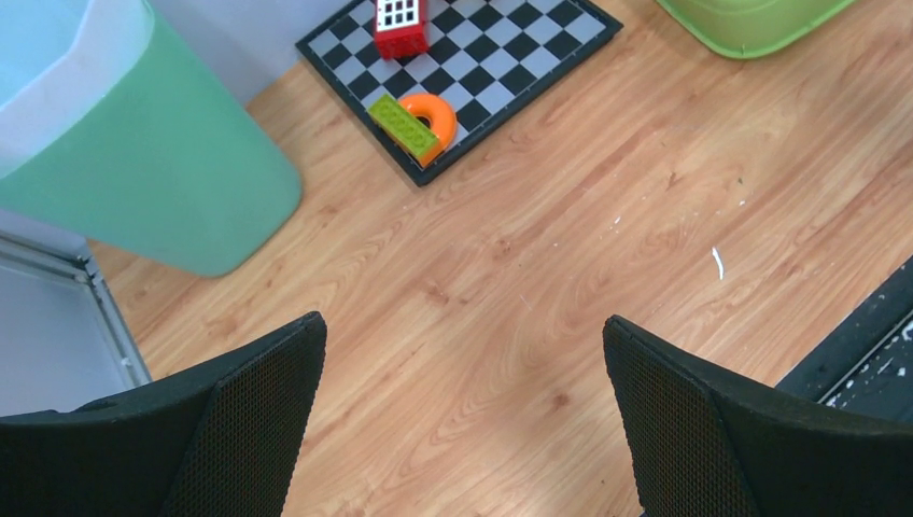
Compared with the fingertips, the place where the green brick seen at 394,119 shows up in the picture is higher.
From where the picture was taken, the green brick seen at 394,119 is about 540 mm away.
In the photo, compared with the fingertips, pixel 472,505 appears lower.
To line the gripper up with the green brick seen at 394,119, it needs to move 88 mm to the left.
